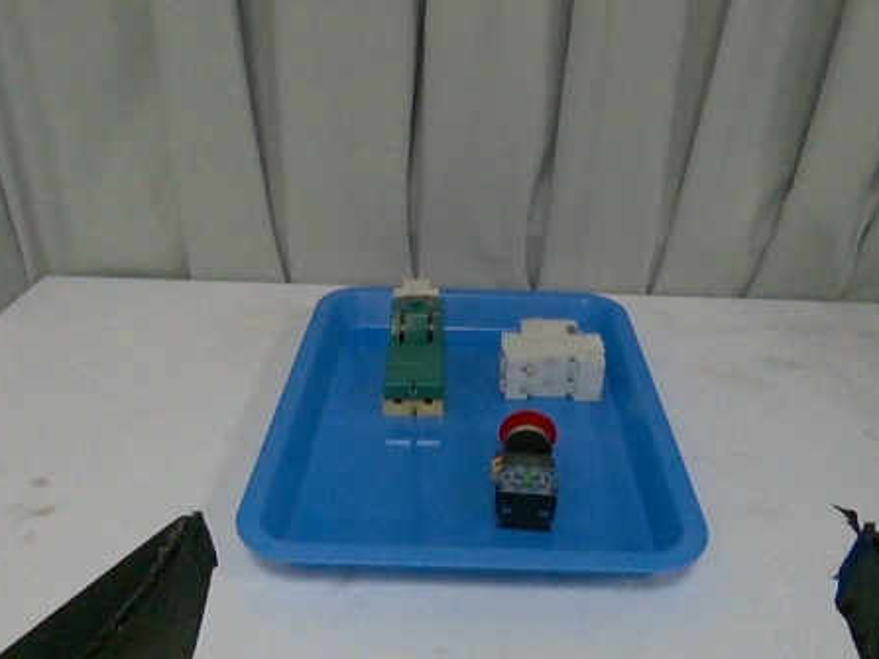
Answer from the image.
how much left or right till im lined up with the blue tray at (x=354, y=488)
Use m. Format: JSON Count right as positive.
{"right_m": -0.068}
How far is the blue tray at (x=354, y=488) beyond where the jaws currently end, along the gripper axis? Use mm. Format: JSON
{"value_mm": 318}
